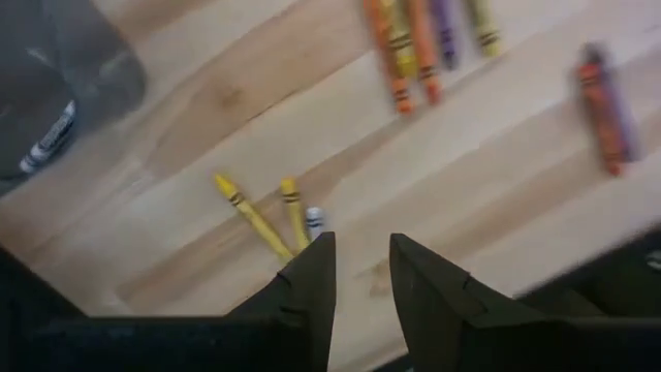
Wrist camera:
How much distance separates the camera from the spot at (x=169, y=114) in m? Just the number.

0.195

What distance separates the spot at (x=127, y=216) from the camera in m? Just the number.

0.218

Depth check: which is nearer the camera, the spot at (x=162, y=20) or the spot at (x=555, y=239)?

spot at (x=162, y=20)

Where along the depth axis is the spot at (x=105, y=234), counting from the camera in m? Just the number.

0.221

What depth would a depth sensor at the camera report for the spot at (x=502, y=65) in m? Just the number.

0.203

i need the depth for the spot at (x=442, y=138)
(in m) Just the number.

0.218

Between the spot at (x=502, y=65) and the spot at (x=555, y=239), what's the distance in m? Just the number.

0.145

